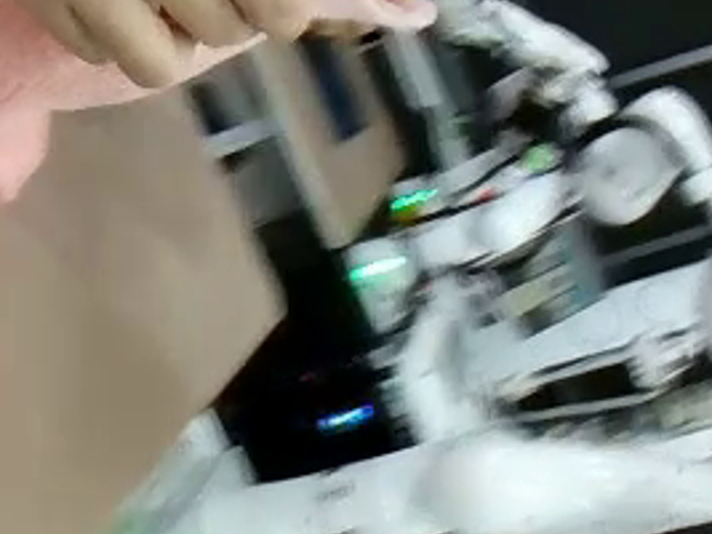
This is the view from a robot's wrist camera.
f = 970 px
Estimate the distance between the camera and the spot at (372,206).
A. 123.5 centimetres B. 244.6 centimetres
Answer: B
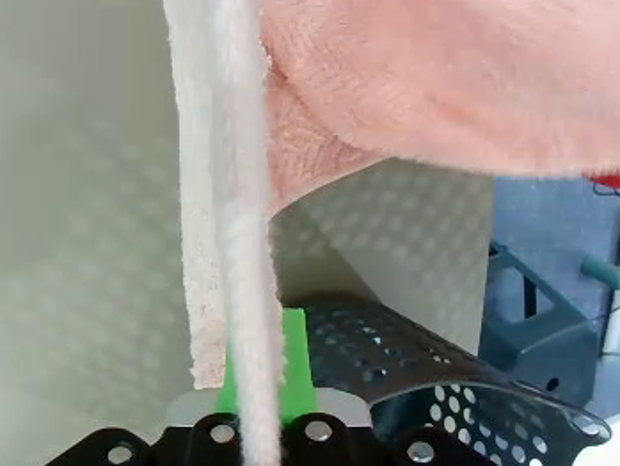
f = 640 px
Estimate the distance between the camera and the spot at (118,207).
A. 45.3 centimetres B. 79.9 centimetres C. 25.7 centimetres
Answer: A
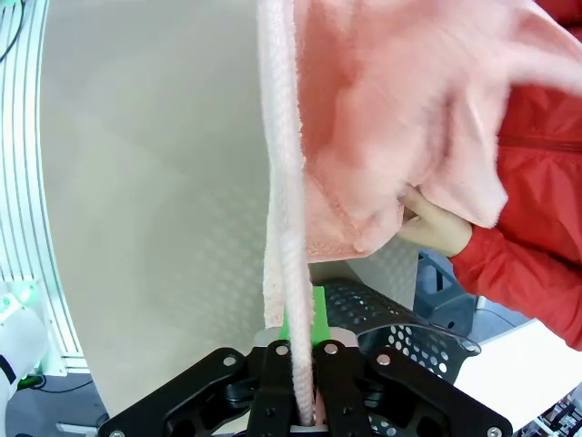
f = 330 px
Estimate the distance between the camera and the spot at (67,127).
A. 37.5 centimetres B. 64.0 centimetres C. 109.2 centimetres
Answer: A
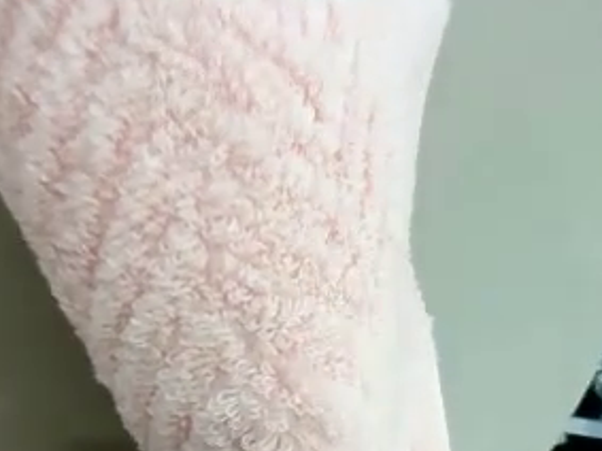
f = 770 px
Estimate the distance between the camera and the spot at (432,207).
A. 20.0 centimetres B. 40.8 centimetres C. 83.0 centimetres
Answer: B
